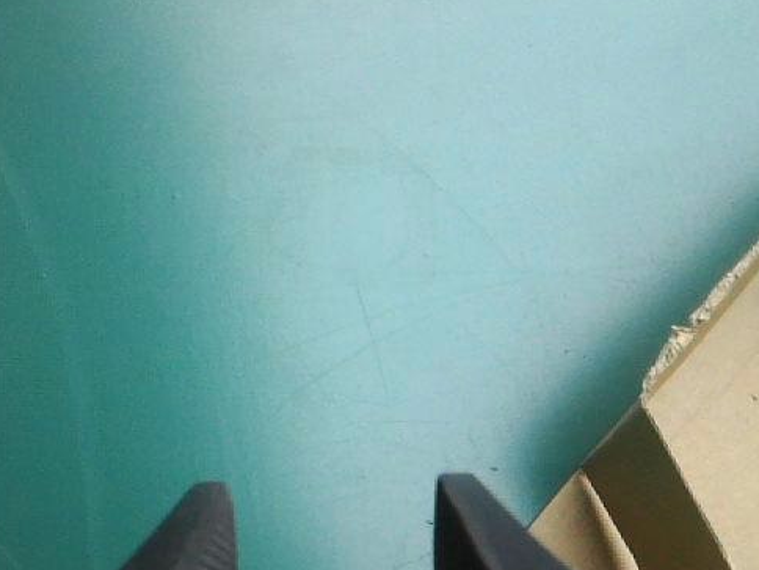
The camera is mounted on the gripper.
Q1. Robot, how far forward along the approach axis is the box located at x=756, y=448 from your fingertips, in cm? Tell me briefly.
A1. 24.5 centimeters along the approach axis.

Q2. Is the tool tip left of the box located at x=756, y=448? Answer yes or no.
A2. Yes

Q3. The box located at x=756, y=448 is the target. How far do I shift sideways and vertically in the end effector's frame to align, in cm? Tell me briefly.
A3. You'd move 21.7 centimeters to the right and 12.3 centimeters down.

